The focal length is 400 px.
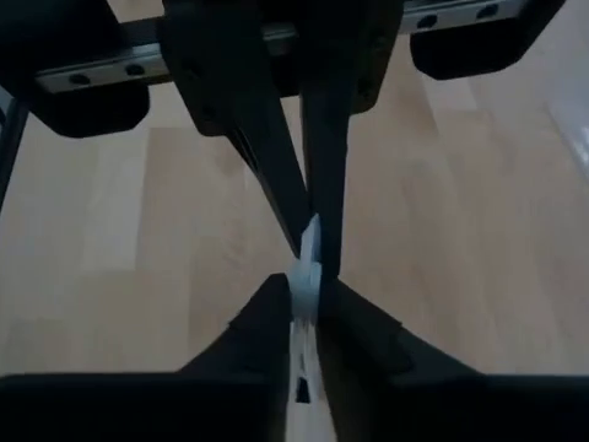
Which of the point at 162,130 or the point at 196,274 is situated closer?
the point at 196,274

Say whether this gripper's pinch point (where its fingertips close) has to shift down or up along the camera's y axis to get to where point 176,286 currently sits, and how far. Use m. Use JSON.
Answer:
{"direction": "down", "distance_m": 0.029}

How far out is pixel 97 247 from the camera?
296 mm

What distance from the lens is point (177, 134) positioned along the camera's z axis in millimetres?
347

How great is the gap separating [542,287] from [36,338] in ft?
1.187

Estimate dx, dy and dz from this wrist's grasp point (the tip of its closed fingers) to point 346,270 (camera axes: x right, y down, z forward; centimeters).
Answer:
(3.6, 1.7, 18.8)

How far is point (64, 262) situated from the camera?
0.948 ft

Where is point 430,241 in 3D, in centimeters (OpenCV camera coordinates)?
(10.2, 1.5, 31.2)

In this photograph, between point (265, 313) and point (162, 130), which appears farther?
point (162, 130)

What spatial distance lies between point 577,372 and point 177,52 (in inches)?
12.17

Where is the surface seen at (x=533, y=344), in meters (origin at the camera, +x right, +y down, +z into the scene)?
(0.160, 0.083, 0.280)

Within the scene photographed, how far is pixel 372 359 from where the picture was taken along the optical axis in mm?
66

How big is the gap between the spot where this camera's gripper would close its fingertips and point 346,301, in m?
0.024

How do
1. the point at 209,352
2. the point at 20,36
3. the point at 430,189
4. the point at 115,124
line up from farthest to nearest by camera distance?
the point at 430,189 > the point at 115,124 > the point at 20,36 > the point at 209,352

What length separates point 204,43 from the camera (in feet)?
0.356

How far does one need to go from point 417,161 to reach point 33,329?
32.3 centimetres

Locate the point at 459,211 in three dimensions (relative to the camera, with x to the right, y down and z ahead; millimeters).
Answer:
(129, -7, 324)

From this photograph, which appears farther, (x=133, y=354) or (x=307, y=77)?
(x=133, y=354)

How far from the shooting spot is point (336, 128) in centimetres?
11.2

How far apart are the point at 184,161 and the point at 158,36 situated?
0.761 ft

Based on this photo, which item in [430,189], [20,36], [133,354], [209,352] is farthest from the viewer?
[430,189]

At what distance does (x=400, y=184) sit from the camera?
33.4cm

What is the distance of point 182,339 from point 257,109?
20.5 cm

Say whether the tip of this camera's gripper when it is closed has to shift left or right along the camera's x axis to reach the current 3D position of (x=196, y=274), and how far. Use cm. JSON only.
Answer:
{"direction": "left", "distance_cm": 7.4}

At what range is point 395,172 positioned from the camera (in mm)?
338

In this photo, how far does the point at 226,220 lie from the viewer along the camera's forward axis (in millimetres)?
311

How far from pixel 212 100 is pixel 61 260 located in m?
0.235
